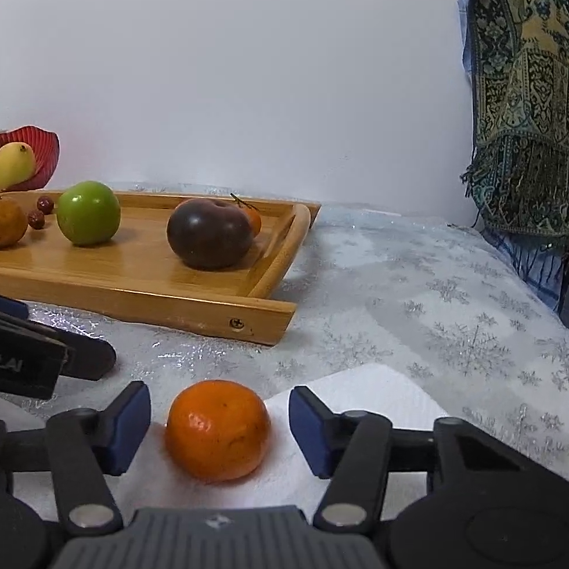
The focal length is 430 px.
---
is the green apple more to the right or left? left
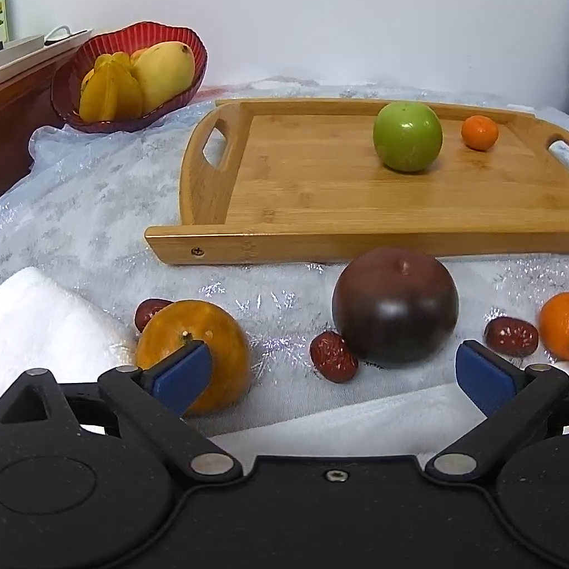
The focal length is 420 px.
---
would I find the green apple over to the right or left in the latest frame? right
